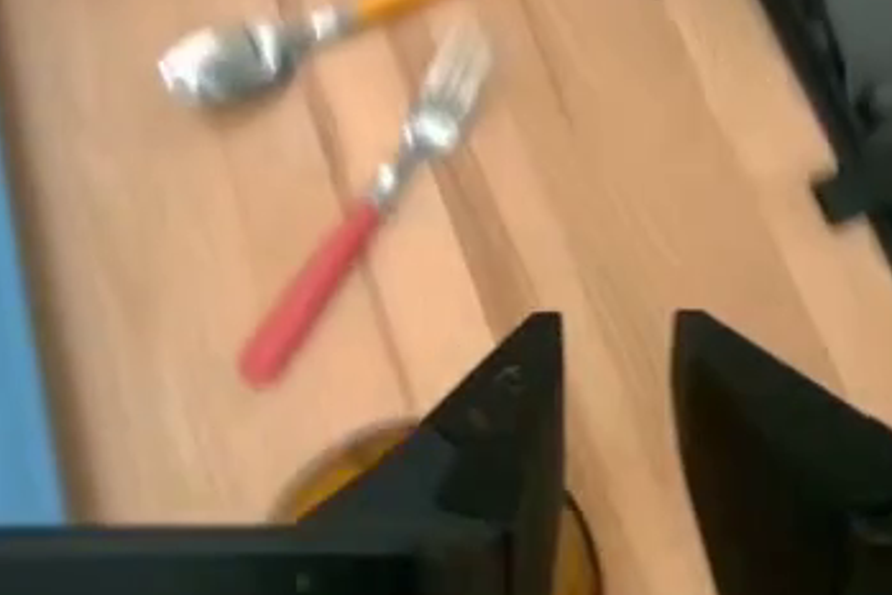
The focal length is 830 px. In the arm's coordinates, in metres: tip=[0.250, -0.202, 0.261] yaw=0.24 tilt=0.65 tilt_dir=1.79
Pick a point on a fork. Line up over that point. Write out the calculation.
Fork: at (435, 121)
Where the gripper would land: (562, 425)
Gap right in the image ≈ -0.062 m
Gap up in the image ≈ 0.146 m
Image right, in the arm's axes = (cos(yaw), sin(yaw)) = (cos(0.24), sin(0.24)) = (0.971, 0.238)
Image up, in the arm's axes = (-sin(yaw), cos(yaw)) = (-0.238, 0.971)
Move = gap right × image right + gap up × image up = -0.062 × (0.971, 0.238) + 0.146 × (-0.238, 0.971) = (-0.095, 0.127) m
Target = tip + move = (0.250, -0.202) + (-0.095, 0.127) = (0.155, -0.075) m
Distance to move = √((-0.095)² + 0.127²) = 0.159 m
Lined up before the move (within 0.02 m)? 0.159 ≥ 0.02, so no
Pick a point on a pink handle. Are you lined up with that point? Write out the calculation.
Pink handle: at (282, 330)
Where the gripper would land: (562, 425)
Gap right in the image ≈ -0.129 m
Gap up in the image ≈ 0.042 m
Image right, in the arm's axes = (cos(yaw), sin(yaw)) = (cos(0.24), sin(0.24)) = (0.971, 0.238)
Image up, in the arm's axes = (-sin(yaw), cos(yaw)) = (-0.238, 0.971)
Move = gap right × image right + gap up × image up = -0.129 × (0.971, 0.238) + 0.042 × (-0.238, 0.971) = (-0.135, 0.010) m
Target = tip + move = (0.250, -0.202) + (-0.135, 0.010) = (0.115, -0.192) m
Distance to move = √((-0.135)² + 0.010²) = 0.135 m
Lined up (within 0.02 m)? 0.135 ≥ 0.02, so no
